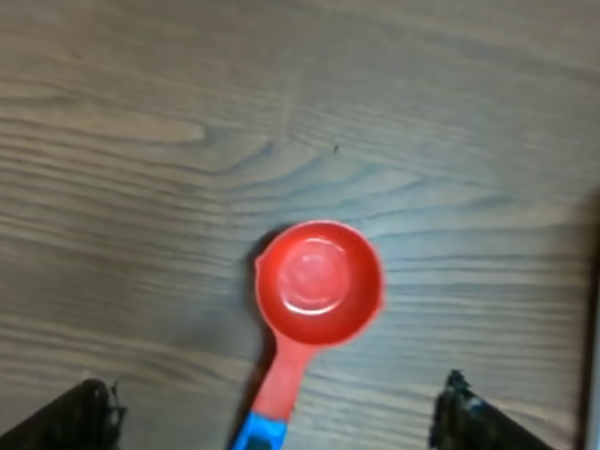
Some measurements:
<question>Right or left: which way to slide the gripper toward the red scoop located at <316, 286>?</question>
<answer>right</answer>
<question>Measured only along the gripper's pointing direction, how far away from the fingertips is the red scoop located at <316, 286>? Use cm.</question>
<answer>roughly 15.5 cm</answer>
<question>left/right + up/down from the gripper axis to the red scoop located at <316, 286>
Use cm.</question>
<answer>right 1.9 cm and down 7.1 cm</answer>
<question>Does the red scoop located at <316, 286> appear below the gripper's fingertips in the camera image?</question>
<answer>no</answer>
